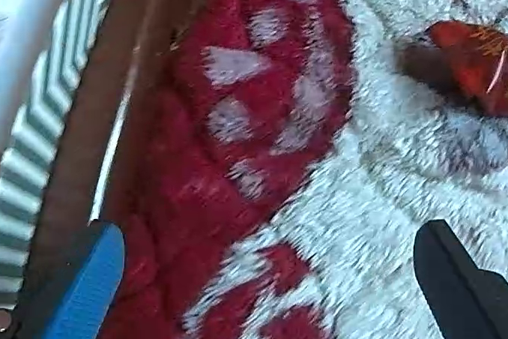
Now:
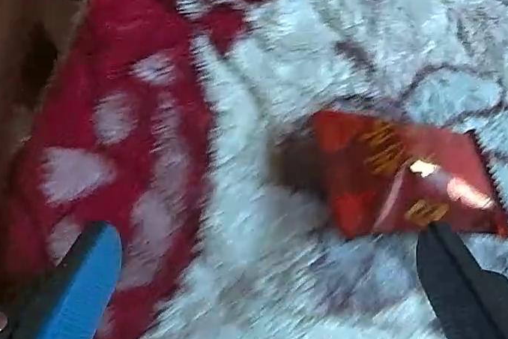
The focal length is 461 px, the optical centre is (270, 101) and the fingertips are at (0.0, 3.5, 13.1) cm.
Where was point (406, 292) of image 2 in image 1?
[505, 161]
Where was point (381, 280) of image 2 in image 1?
[488, 147]
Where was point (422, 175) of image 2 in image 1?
out of view
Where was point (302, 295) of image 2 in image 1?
[430, 154]
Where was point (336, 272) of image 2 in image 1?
[455, 137]
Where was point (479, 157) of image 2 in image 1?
out of view
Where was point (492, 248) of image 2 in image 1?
out of view
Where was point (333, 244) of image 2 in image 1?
[451, 116]
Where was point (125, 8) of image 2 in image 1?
out of view
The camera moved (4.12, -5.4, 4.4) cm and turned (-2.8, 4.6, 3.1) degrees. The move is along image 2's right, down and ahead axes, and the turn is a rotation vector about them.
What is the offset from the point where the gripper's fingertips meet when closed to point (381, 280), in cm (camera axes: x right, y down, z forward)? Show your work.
In image 1: (488, 147)
Lens distortion: large, but it has little effect on this depth
Corrected for the turn = (488, 147) rotated by (2.8, -4.6, -3.1) degrees = (445, 113)
Shift in y = 113 - 280 = -167 px
Pixels from centre = 113 - 101 = 12 px
Depth = (focal length × move down - pixels from centre × move ahead) / shift = (461 × (-5.4) - 12 × 4.4) / (-167) = (-2489.4 - 52.8) / (-167) = -2542.2 / (-167) = 15.2 cm
Right of the camera ≈ 4.0 cm
Down from the camera ≈ 6.4 cm
Offset = (right, down, depth) - fingertips = (4.0, 6.4, 15.2) - (0.0, 3.5, 13.1) = (4.0, 2.9, 2.1) cm
Would closing now pinch that exact spot? no
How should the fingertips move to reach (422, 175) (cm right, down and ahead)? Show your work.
In image 1: out of view, so can't triangulate
Depth by eye ≈ 13.6 cm
Right of the camera ≈ 4.7 cm
Down from the camera ≈ 2.3 cm
Offset = (right, down, depth) - fingertips = (4.7, 2.3, 13.6) - (0.0, 3.5, 13.1) = (4.7, -1.2, 0.5) cm
Would closing now pinch that exact spot? maybe
